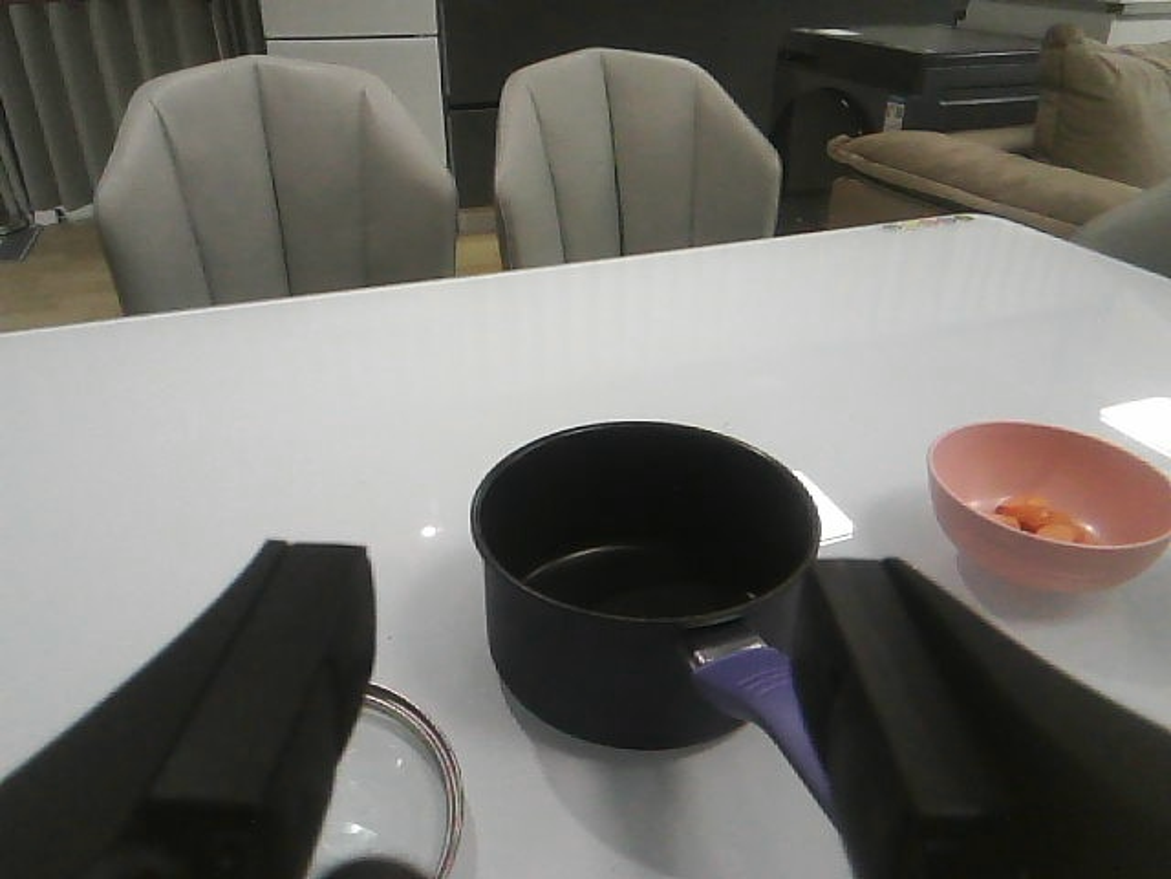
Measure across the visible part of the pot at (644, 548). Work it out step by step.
True size ≈ 17.2 cm
Edges: (641, 422), (654, 748)
Apparent size = √((654 − 641)² + (748 − 422)²) = 326 px
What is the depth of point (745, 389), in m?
0.744
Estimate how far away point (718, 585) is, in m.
0.512
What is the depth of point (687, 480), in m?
0.507
